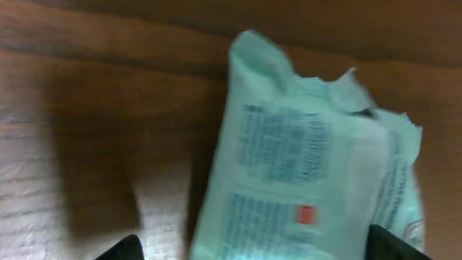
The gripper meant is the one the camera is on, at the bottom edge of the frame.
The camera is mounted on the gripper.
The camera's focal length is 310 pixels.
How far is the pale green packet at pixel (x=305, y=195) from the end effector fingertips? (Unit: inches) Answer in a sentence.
From the end effector fingertips to the pale green packet at pixel (x=305, y=195) it is 1.1 in.

